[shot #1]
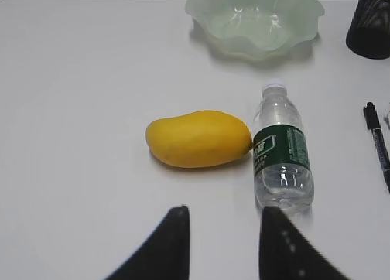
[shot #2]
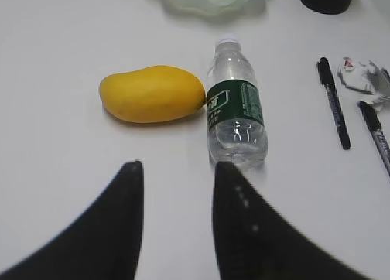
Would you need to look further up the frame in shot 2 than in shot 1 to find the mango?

yes

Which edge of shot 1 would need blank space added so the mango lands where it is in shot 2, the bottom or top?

bottom

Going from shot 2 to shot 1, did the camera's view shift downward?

no

